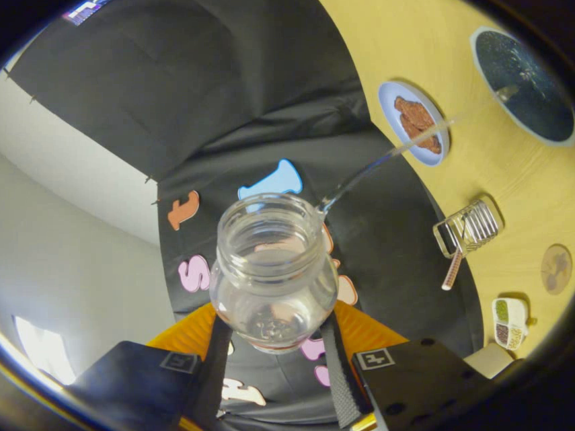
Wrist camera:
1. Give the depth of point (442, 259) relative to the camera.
Approximately 528mm.
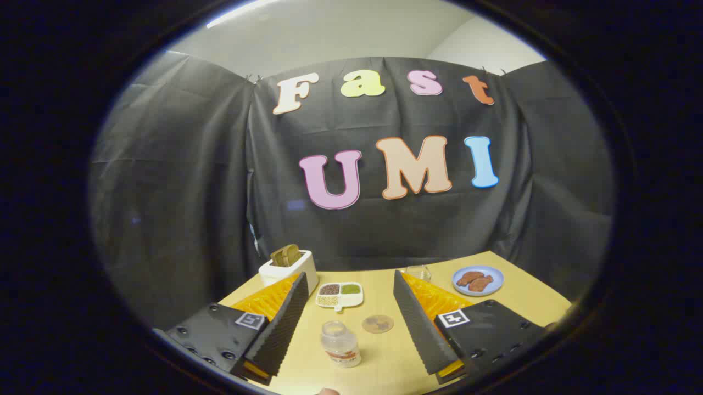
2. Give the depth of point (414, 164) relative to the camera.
Approximately 779mm.
